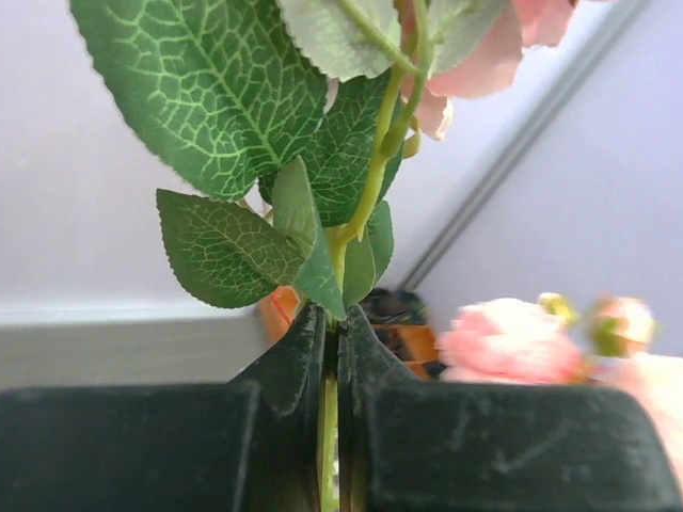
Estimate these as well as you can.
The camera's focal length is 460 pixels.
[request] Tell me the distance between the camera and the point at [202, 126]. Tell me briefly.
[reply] That's 3.0 inches.
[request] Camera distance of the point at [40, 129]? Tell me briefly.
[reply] The depth is 18.0 inches.
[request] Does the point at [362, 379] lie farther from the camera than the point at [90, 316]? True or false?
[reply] false
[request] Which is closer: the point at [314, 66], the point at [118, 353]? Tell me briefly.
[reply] I'd say the point at [314, 66].
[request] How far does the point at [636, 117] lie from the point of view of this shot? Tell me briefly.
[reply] 27.2 inches or so.
